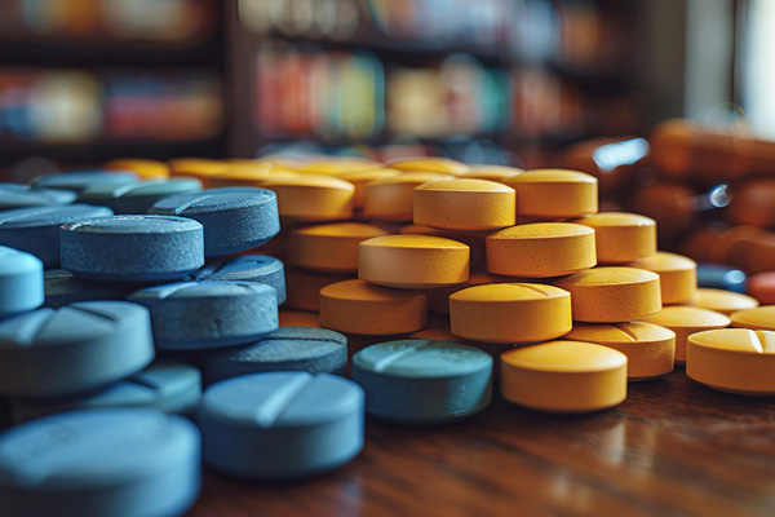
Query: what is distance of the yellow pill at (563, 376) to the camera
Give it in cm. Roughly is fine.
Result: roughly 7 cm
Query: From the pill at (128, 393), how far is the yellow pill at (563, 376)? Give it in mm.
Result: roughly 29 mm
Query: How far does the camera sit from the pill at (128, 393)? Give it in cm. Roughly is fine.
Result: roughly 7 cm
